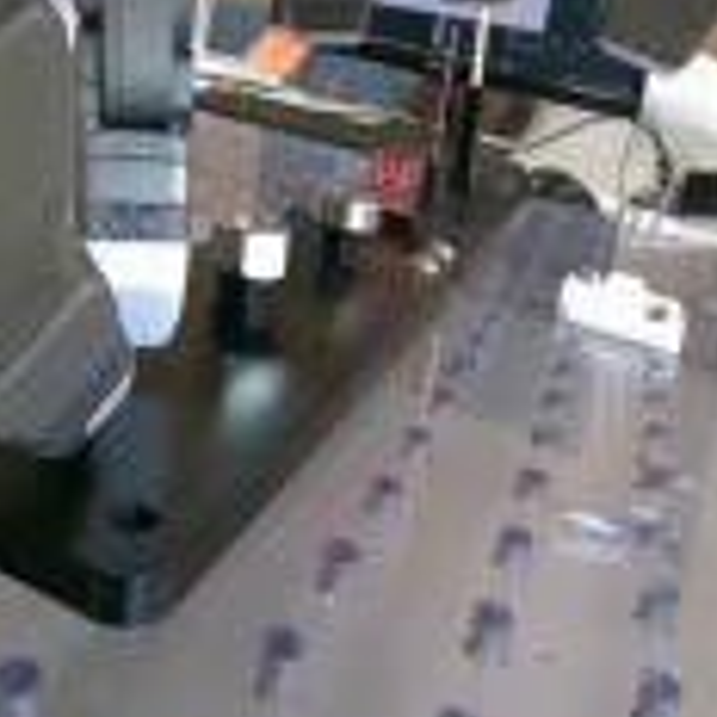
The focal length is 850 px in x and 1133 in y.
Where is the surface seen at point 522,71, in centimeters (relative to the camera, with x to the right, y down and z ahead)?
(21.4, -28.7, 112.7)

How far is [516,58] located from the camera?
1.131 metres

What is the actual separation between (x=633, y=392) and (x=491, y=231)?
0.129 metres

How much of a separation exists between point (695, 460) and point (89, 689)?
0.505 feet

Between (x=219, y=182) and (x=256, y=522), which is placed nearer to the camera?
(x=256, y=522)

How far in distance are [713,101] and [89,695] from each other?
3.781 feet

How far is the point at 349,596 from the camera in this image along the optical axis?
0.433 feet

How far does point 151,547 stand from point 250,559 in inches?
0.80

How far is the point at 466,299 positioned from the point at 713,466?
0.100 metres

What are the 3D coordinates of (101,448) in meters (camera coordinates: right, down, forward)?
(-0.043, 0.011, 0.140)

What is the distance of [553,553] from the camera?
0.156 meters

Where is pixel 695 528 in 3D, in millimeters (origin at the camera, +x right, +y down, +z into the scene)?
(67, 26, 176)

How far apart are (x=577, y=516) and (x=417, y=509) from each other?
0.034m

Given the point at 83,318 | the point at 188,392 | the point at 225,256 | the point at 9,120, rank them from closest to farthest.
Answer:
the point at 9,120
the point at 83,318
the point at 188,392
the point at 225,256

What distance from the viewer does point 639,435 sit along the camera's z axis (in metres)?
0.213

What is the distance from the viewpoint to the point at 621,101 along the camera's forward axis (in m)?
1.079

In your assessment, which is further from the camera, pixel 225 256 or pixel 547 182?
pixel 547 182

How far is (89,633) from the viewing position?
0.367ft

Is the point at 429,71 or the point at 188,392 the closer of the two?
the point at 188,392

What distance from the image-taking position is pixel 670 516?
179 mm

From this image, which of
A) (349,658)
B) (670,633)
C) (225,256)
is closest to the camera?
(349,658)

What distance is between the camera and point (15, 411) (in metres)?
0.095

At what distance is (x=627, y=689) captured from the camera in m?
0.128
